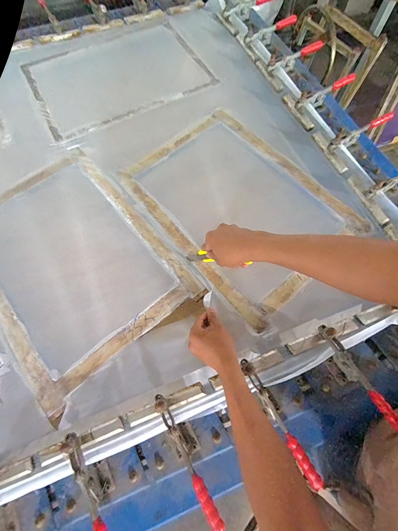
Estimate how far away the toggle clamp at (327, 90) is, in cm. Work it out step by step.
Edge pixels: (295, 106), (355, 77)
Actual size: about 19.7 cm
Apparent size = sqrt((355 - 295)^2 + (106 - 77)^2) = 67 px
Focal length: about 250 px
Depth = focal length * actual size / apparent size = 250 * 19.7 / 67 = 73.5 cm
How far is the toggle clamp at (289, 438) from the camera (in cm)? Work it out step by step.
Edge pixels: (241, 360), (321, 490)
Actual size: about 27.5 cm
Apparent size = sqrt((321 - 241)^2 + (490 - 360)^2) = 153 px
Depth = focal length * actual size / apparent size = 250 * 27.5 / 153 = 44.9 cm
